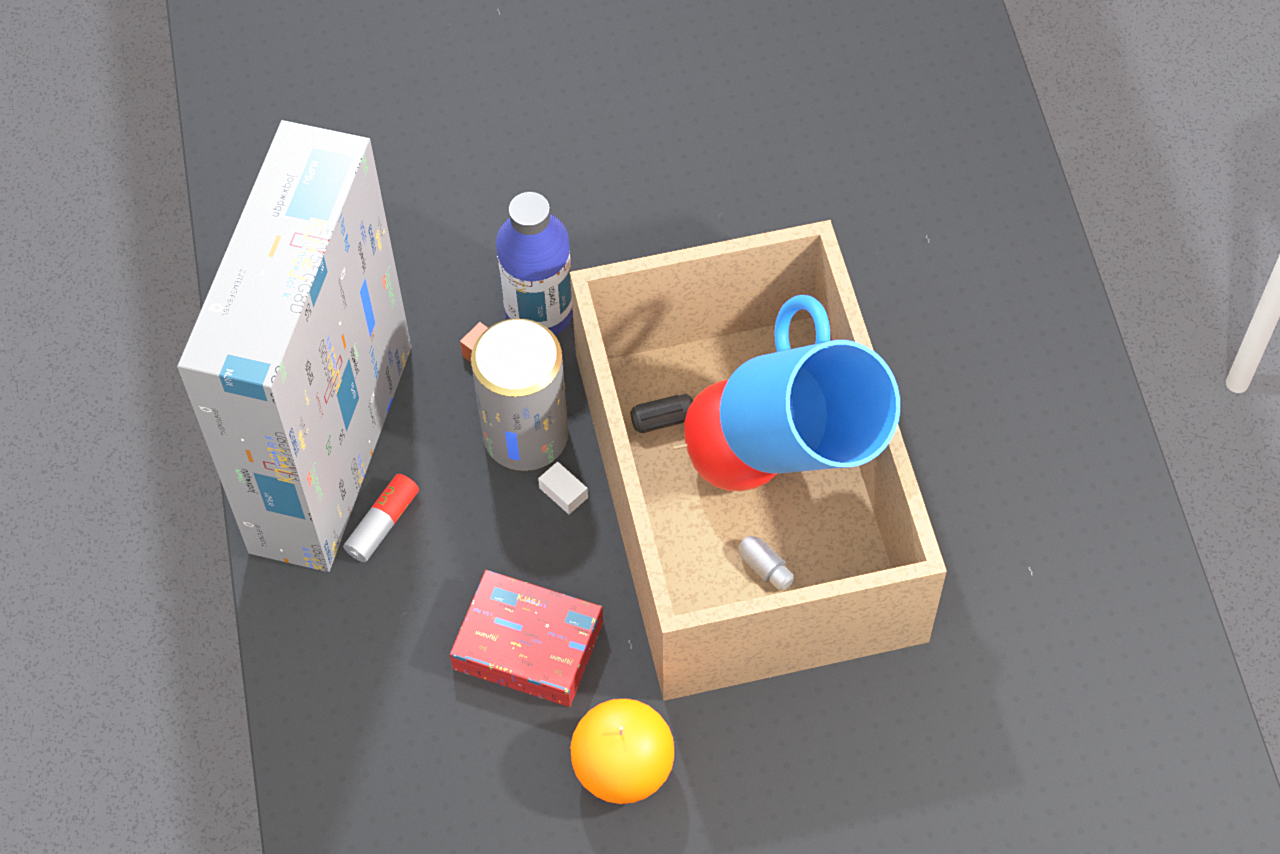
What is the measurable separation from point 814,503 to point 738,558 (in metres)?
0.074

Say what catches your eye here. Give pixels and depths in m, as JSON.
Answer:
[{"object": "screwdriver", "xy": [660, 413], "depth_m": 1.695}]

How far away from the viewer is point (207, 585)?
103.69 inches

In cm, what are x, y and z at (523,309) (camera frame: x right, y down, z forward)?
(-9.1, -9.1, 172.2)

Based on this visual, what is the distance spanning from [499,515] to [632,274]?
210 mm

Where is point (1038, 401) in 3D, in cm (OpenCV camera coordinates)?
(31.0, -2.0, 172.3)

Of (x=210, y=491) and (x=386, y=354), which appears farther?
(x=210, y=491)

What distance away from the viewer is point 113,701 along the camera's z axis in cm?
256.3

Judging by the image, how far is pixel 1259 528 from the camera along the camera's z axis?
265.1 cm

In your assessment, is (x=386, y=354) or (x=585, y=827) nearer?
(x=585, y=827)

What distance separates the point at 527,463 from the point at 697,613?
0.238m

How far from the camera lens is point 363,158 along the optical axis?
151.1 centimetres

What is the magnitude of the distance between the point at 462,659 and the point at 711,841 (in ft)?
0.723

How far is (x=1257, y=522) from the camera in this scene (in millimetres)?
2655

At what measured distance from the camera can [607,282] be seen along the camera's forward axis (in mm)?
1649

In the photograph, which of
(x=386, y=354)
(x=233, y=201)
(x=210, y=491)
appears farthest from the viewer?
(x=210, y=491)

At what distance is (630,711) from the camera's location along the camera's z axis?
60.43 inches

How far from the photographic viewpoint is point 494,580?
63.88 inches
